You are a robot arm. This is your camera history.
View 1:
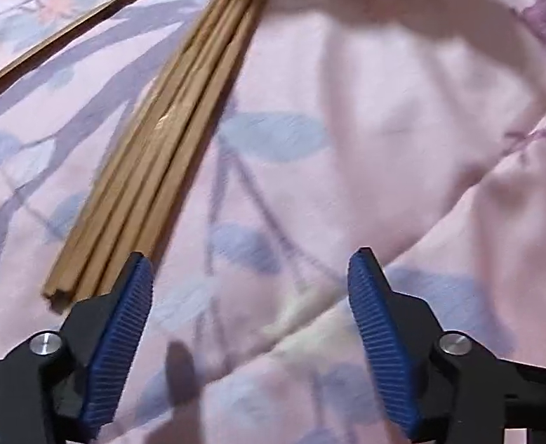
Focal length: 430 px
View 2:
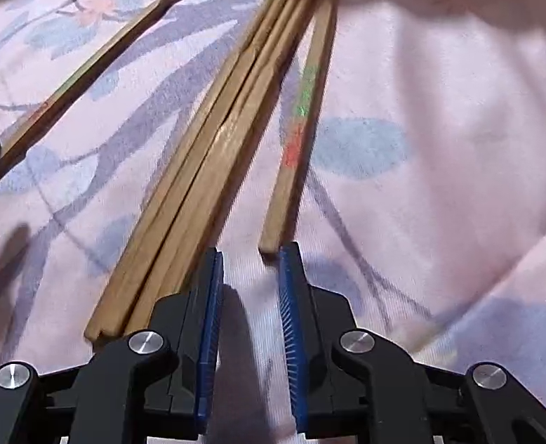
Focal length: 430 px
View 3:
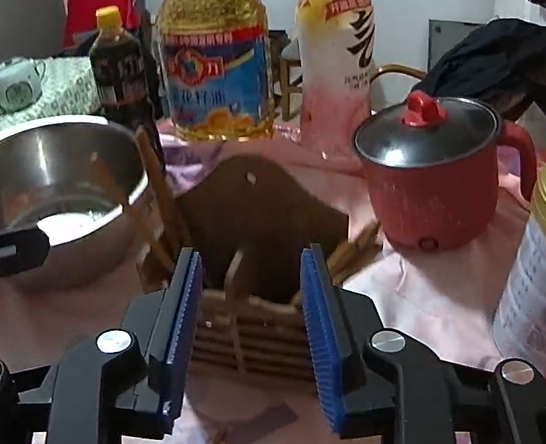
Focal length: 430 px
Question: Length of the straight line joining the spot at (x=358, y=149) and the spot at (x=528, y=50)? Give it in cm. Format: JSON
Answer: {"result_cm": 65.6}

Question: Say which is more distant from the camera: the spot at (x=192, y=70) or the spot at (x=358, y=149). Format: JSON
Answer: {"result": "spot at (x=192, y=70)"}

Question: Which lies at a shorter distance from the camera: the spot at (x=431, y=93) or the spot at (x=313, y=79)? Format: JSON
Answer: {"result": "spot at (x=313, y=79)"}

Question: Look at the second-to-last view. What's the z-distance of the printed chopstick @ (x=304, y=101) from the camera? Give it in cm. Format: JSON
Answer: {"result_cm": 16.2}

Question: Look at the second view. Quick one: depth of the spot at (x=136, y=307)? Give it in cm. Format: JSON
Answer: {"result_cm": 12.7}

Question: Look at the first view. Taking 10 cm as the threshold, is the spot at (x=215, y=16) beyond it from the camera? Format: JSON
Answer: {"result": true}

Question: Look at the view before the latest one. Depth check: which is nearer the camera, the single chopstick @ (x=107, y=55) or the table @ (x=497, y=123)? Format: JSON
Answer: {"result": "table"}

